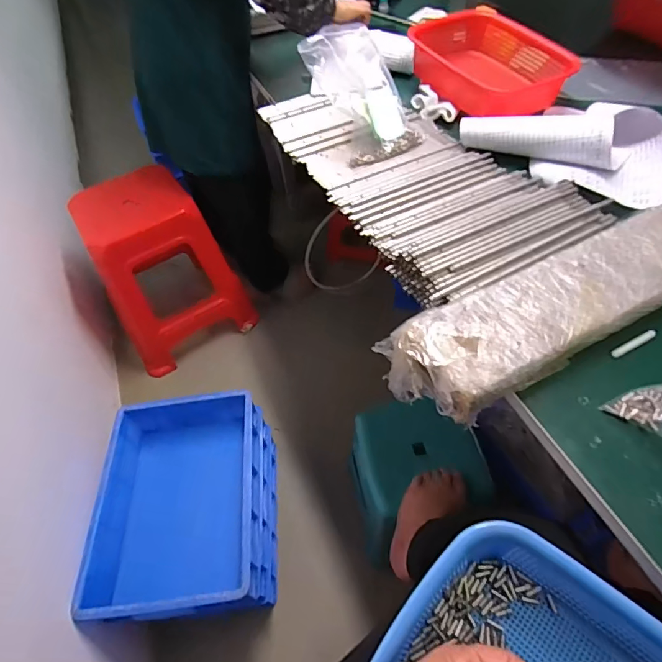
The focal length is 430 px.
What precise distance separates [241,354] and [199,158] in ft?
2.096

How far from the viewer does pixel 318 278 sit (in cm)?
150.7

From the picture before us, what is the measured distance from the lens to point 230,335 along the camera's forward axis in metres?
1.453

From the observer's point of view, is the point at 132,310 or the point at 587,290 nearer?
the point at 587,290

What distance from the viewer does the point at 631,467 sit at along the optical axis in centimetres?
38.8

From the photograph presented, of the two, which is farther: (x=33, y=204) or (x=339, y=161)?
(x=33, y=204)

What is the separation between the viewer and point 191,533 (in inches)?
35.46

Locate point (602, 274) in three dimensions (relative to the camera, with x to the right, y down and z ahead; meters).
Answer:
(0.303, -0.063, 0.485)

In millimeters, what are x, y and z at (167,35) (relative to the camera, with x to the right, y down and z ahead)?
(-347, -631, 925)

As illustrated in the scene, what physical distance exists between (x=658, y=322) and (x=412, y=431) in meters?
0.496

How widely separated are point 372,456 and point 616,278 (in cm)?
54.1

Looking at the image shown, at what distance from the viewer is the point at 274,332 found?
60.03 inches

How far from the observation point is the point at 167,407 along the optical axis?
39.05 inches

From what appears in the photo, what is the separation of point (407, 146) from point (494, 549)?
0.605 metres

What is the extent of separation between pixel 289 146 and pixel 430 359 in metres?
0.521

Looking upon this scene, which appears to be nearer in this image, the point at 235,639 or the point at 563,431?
the point at 563,431

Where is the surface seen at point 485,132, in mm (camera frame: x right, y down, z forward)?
(243, -312, 683)

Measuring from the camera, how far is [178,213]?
1.168 metres

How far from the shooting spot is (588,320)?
44.8 centimetres

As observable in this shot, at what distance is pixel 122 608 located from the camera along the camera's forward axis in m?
0.724

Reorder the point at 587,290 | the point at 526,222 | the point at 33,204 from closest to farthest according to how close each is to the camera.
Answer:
the point at 587,290, the point at 526,222, the point at 33,204

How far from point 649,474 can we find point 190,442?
0.846 metres

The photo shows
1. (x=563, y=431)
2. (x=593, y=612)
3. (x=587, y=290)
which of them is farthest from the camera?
(x=587, y=290)
